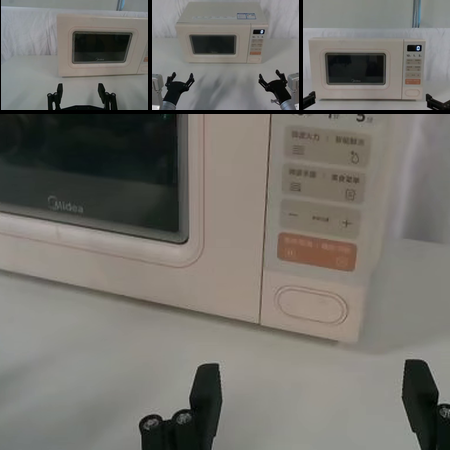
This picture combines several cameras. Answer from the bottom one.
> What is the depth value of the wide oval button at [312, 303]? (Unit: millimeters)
360
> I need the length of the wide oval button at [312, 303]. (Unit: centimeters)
5.8
